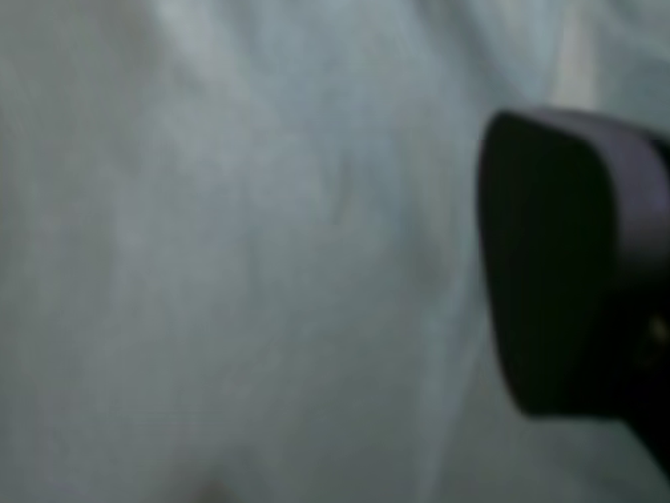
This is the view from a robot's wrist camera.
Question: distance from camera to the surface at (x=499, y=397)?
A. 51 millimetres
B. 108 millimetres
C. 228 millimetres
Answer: C

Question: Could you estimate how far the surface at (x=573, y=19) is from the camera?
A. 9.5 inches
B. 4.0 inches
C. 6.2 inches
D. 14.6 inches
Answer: A

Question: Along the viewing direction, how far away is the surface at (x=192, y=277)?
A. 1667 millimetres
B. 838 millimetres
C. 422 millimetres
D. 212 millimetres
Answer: D

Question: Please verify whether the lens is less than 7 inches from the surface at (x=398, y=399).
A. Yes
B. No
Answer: B

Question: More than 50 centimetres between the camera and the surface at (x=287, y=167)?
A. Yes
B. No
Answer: B

